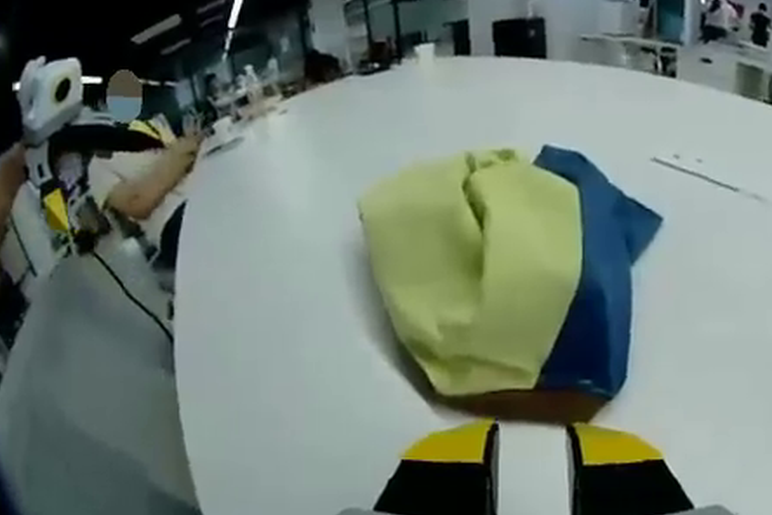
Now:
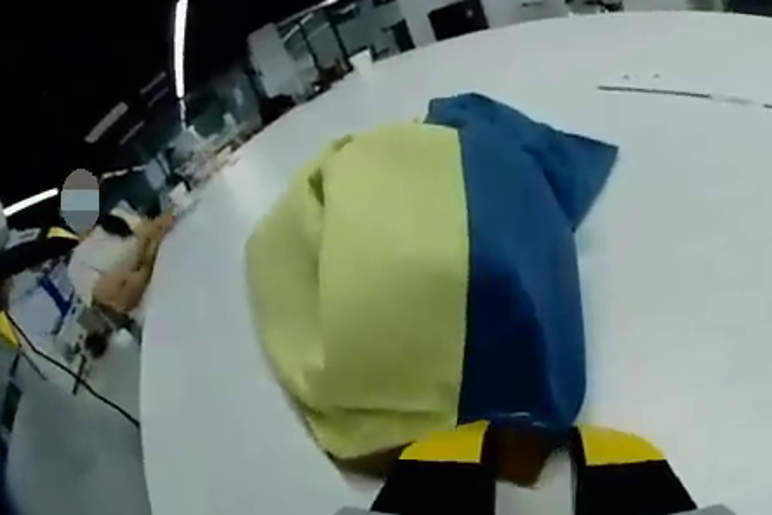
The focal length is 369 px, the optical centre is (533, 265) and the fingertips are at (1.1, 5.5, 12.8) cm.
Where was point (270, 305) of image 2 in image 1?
[403, 267]
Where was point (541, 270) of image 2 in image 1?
[618, 296]
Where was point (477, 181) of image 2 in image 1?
[590, 229]
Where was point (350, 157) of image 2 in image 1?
[497, 183]
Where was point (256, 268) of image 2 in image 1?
[377, 233]
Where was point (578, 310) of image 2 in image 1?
[629, 321]
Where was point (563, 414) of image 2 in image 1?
[614, 387]
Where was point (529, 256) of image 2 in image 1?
[613, 286]
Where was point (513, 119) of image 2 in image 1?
[602, 181]
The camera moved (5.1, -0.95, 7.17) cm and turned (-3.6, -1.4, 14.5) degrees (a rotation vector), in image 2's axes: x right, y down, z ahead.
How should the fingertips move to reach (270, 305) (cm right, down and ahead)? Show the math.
In image 1: (403, 267)
Lens distortion: too large to triangulate
Depth by eye ≈ 14.7 cm
Right of the camera ≈ -13.0 cm
Down from the camera ≈ 2.0 cm
From the fingertips = (right, down, depth) - fingertips = (-13.0, 2.0, 14.7) - (1.1, 5.5, 12.8) = (-14.1, -3.5, 1.9) cm
Between the fingers? no
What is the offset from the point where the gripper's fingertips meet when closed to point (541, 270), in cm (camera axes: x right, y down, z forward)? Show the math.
In image 1: (618, 296)
Lens distortion: small
With the camera's turn undone = (618, 296) rotated by (3.6, 1.4, -14.5) degrees = (629, 250)
Shift in x = 629 - 541 = 88 px
Pixels from centre = 629 - 533 = 96 px
Depth = (focal length * move right - pixels from centre * move ahead) / shift = (369 * 5.1 - 96 * 7.17) / 88 = (1881.9 - 688.32) / 88 = 1193.58 / 88 = 13.6 cm
Right of the camera = (x - centre x) * depth / focal length = (541 - 533) * 13.6 / 369 = 0.3 cm
Down from the camera = (y - centre y) * depth / focal length = (270 - 265) * 13.6 / 369 = 0.2 cm
From the fingertips = (right, down, depth) - fingertips = (0.3, 0.2, 13.6) - (1.1, 5.5, 12.8) = (-0.8, -5.3, 0.8) cm
Between the fingers? no
